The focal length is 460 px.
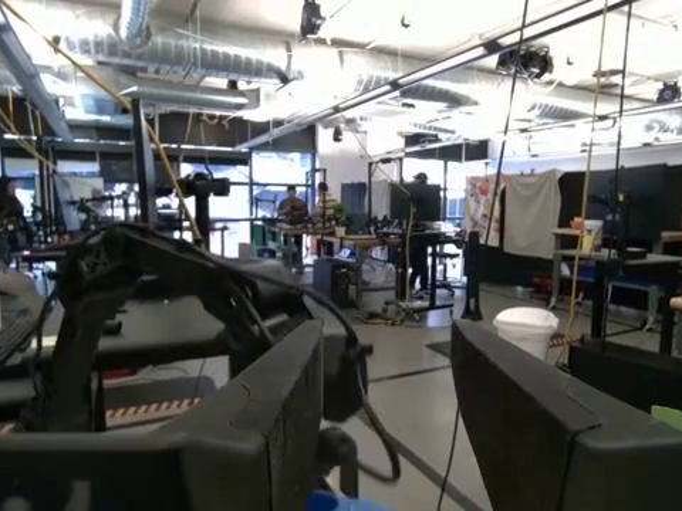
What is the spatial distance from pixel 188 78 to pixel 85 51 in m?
1.245

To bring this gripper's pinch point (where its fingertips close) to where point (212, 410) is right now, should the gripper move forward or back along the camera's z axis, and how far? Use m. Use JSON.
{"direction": "back", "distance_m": 0.045}

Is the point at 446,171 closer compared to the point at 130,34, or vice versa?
the point at 130,34

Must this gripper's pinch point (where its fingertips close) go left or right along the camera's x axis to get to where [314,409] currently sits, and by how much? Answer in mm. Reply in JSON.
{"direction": "left", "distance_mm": 18}

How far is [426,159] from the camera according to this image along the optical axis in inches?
231.45

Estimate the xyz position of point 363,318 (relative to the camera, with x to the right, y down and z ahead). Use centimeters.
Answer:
(25.1, 71.5, 518.4)

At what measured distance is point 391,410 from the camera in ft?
9.593

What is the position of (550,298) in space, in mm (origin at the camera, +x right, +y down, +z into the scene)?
(2599, 538, 5614)

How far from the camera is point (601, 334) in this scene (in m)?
3.230

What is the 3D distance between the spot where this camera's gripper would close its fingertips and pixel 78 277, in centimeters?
52.0

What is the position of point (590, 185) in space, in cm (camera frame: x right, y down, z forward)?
(162.7, -45.8, 294.4)

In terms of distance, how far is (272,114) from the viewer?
5684mm

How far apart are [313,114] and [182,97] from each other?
1521 millimetres

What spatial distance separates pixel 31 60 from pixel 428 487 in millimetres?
4241

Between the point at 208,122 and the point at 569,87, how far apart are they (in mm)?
4519

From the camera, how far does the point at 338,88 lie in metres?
5.057

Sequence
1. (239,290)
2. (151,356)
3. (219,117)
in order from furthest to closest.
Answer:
(219,117)
(151,356)
(239,290)

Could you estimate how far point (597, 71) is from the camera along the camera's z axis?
4.794m

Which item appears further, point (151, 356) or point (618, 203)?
point (618, 203)

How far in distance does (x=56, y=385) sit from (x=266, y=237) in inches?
217.27

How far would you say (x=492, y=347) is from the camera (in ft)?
0.286

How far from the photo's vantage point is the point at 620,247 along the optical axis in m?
2.762

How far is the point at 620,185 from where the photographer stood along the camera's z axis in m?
2.792

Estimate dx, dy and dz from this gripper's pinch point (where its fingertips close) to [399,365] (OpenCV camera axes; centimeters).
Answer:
(47.0, 88.0, 362.2)

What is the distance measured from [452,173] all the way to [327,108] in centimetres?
178.8

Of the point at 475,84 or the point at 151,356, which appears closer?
the point at 151,356

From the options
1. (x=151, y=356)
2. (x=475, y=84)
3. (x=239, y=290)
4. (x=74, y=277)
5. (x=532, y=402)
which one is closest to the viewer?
(x=532, y=402)
